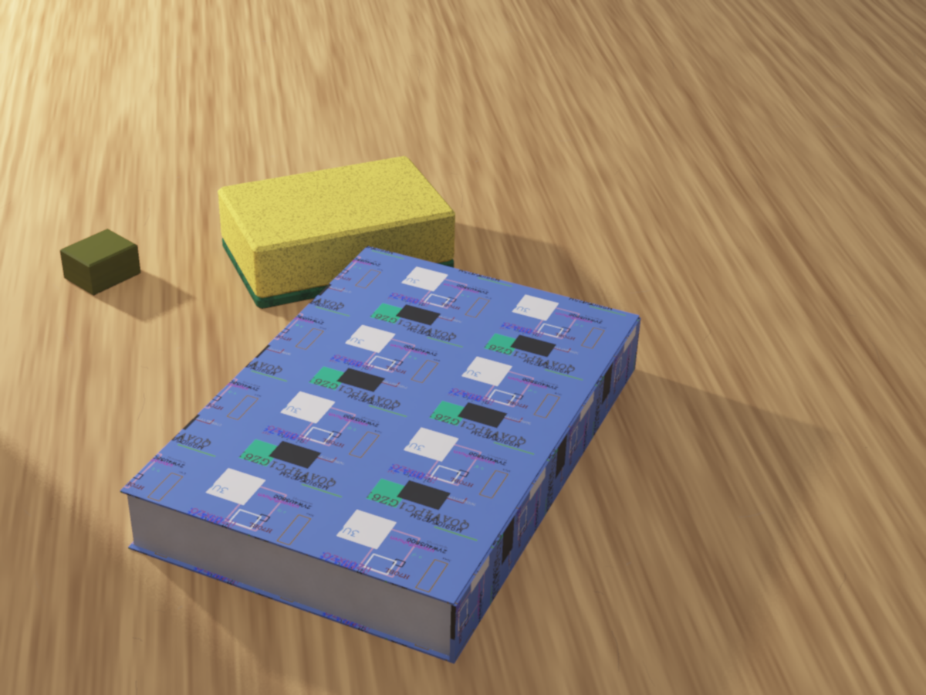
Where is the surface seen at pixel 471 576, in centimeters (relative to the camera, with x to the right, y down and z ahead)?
(0.3, 8.5, 53.3)

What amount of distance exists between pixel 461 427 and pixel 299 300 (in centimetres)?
16.8

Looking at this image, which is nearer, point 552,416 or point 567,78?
point 552,416

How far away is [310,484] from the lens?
0.573 metres

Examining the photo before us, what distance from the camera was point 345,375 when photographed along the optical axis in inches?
25.01

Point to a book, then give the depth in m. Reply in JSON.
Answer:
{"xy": [390, 449], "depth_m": 0.593}

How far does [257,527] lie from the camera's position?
0.552 metres

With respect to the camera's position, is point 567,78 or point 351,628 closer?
point 351,628

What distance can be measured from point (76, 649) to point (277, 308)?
0.243 m

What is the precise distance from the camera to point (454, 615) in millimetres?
523

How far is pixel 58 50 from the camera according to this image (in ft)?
3.282

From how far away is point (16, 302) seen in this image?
0.734m

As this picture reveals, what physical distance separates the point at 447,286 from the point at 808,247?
22.6cm

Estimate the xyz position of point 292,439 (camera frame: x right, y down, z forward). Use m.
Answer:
(-0.071, 0.038, 0.597)

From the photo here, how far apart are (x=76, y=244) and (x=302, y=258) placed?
122mm

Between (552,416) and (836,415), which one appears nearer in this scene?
(552,416)

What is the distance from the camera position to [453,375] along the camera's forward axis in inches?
25.10

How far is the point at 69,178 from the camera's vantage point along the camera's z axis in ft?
2.774
